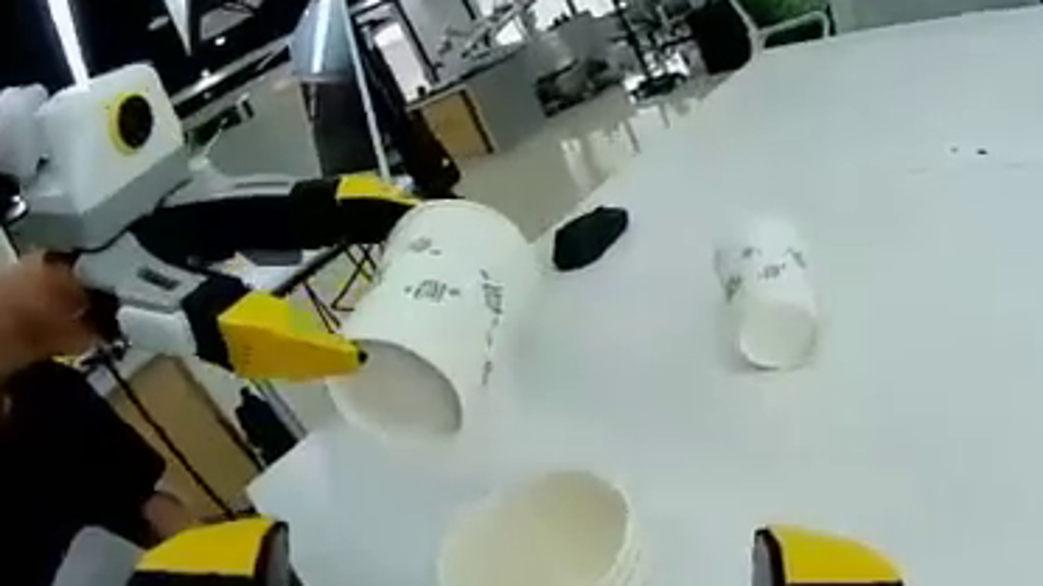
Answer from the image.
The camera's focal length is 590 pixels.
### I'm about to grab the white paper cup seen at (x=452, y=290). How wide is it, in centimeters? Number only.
5.2

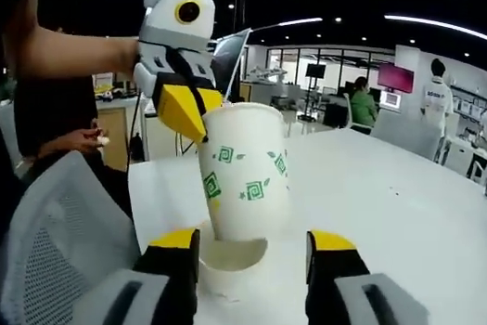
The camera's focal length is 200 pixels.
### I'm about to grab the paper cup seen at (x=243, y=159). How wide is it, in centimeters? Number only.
5.7

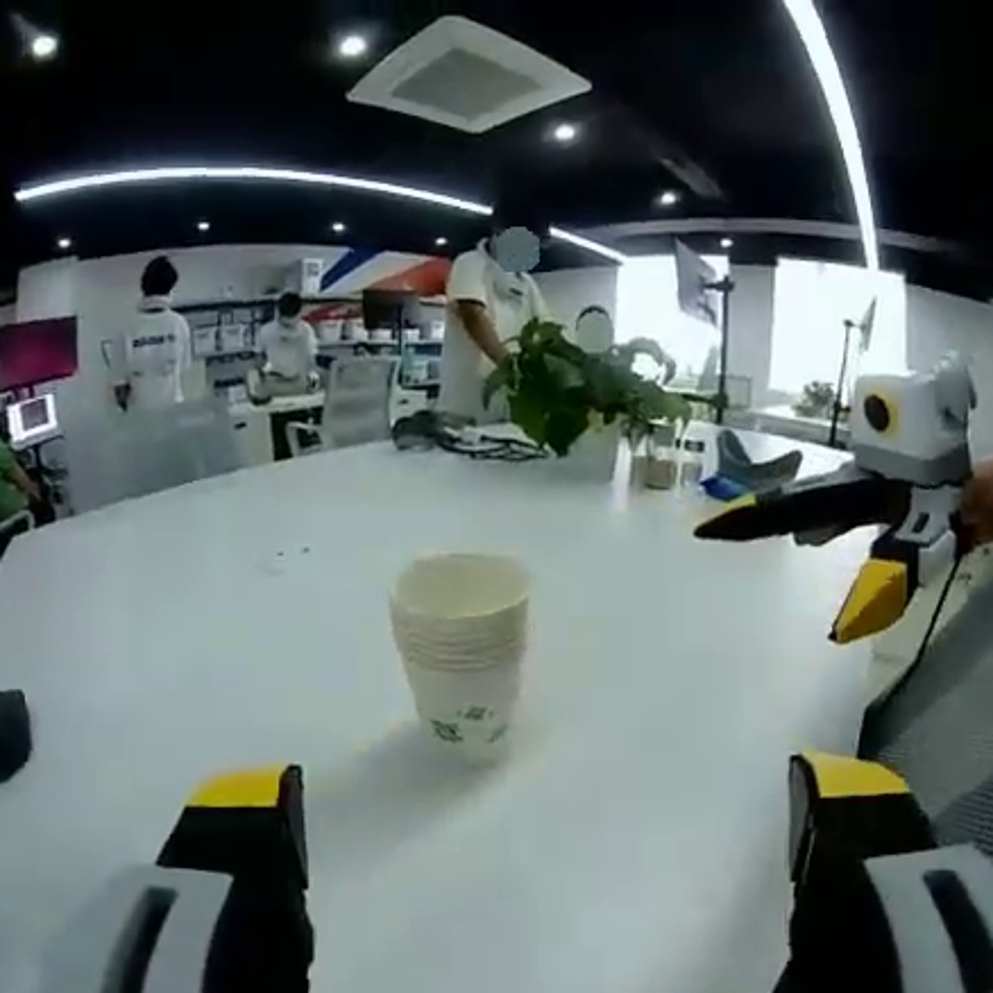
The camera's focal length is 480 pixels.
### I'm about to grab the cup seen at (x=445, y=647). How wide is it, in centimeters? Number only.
6.1

